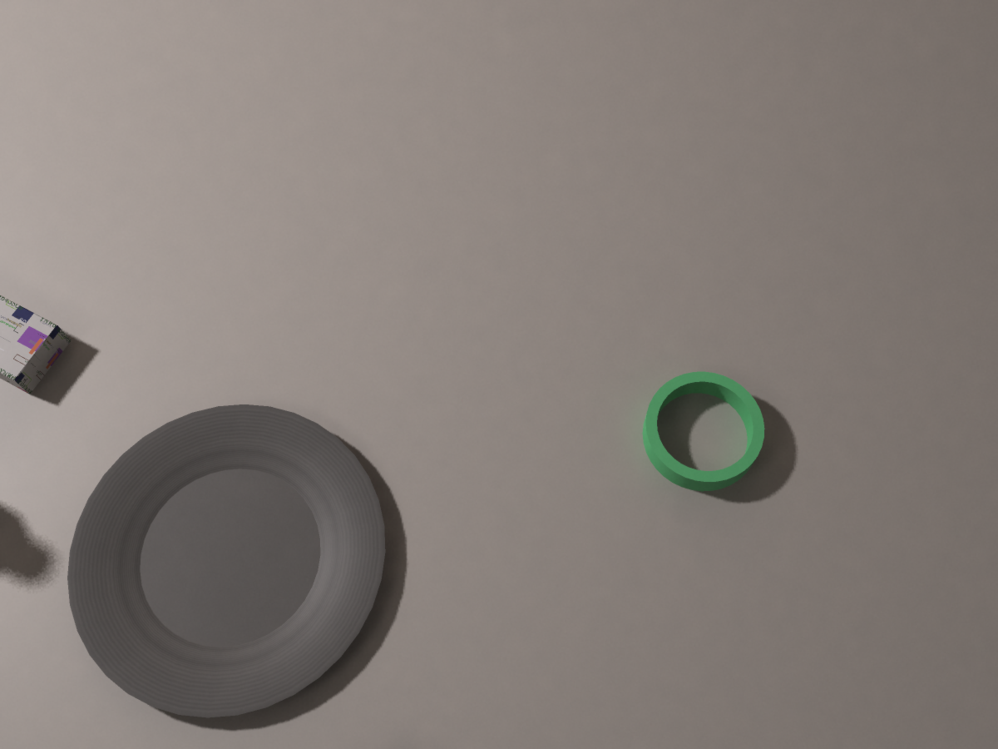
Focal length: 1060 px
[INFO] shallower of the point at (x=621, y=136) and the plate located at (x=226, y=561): plate located at (x=226, y=561)
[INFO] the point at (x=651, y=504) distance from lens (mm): 838
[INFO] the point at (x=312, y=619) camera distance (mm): 799
